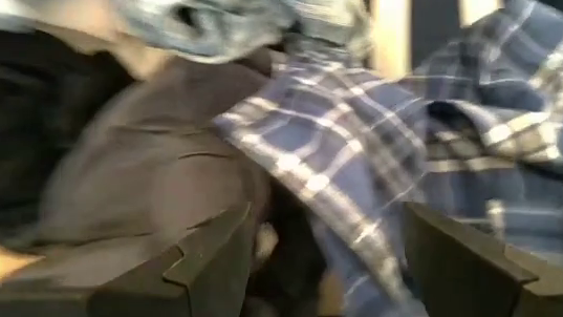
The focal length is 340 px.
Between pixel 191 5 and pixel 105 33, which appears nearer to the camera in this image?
pixel 191 5

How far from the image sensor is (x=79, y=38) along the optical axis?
236 millimetres

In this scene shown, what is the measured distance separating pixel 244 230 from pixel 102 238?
0.190 metres

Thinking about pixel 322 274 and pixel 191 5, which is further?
pixel 322 274

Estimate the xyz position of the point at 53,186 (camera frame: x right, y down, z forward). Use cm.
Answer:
(-14.7, 1.8, 22.4)

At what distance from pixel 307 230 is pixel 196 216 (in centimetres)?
9.1

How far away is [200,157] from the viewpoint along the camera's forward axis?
0.223 meters

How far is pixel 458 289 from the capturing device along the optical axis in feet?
0.237

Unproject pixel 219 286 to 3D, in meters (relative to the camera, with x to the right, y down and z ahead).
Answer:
(-0.013, 0.028, 0.074)

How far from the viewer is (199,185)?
0.708 feet

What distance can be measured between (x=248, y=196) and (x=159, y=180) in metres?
0.058

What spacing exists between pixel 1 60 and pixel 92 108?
0.171 feet

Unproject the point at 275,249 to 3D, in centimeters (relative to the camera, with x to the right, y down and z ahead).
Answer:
(-0.5, 7.0, 26.2)

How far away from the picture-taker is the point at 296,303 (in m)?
0.261

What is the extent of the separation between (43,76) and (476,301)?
24.7 cm

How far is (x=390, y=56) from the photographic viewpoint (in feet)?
1.166

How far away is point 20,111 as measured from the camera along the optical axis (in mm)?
204

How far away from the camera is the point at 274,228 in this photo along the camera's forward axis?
10.52 inches

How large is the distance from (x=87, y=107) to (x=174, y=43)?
82 mm

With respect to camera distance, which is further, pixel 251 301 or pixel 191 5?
pixel 251 301

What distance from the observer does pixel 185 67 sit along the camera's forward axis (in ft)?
0.721
